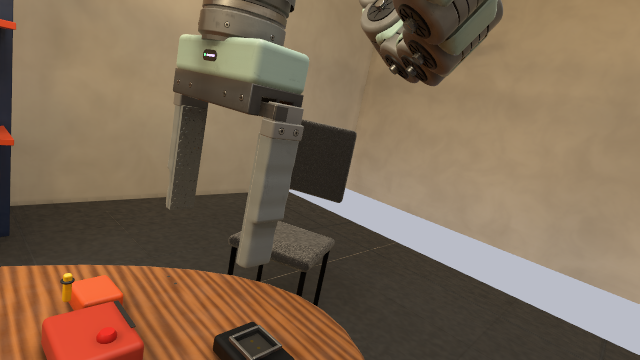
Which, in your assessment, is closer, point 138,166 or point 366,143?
point 138,166

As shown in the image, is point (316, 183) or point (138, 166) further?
point (138, 166)

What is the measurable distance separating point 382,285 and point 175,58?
2758 mm

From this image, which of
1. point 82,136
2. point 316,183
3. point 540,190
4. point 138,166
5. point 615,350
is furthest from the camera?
point 540,190

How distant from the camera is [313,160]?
6.655 feet

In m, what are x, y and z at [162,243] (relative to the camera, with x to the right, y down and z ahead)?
(-1.187, 0.479, 2.683)

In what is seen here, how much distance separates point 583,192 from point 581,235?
44.9 cm

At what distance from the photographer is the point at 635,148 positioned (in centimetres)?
340.8

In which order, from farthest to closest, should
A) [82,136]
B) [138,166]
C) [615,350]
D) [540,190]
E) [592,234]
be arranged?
[540,190]
[592,234]
[138,166]
[82,136]
[615,350]

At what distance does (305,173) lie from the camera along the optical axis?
2.056 metres

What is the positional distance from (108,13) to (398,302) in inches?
125.67

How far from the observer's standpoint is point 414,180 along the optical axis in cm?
497.2

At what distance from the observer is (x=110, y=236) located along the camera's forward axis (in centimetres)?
262.7

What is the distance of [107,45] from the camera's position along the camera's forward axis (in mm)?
2938

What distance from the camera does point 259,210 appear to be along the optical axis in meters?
0.242

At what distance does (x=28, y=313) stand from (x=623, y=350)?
11.109 ft

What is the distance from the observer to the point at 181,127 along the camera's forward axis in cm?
31.6

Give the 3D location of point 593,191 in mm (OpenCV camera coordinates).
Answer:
(2790, 117, 3631)

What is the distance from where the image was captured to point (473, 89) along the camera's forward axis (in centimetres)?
440.8

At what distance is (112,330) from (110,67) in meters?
3.073

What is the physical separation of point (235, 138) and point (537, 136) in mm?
3390

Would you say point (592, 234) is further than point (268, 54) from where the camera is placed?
Yes

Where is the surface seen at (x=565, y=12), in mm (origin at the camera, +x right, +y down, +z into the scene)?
(2592, -1769, 3758)
